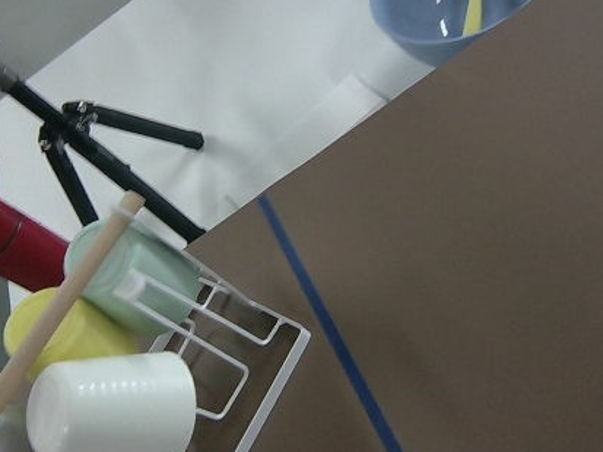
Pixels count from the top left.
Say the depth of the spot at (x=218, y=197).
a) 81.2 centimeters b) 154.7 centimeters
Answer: a
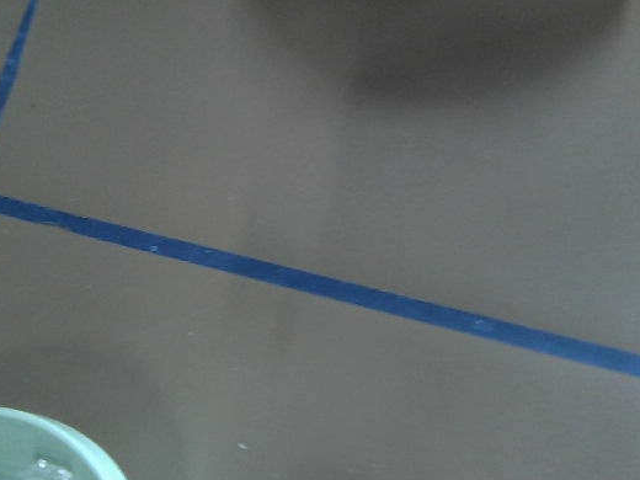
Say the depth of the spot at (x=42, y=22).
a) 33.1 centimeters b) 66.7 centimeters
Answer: a
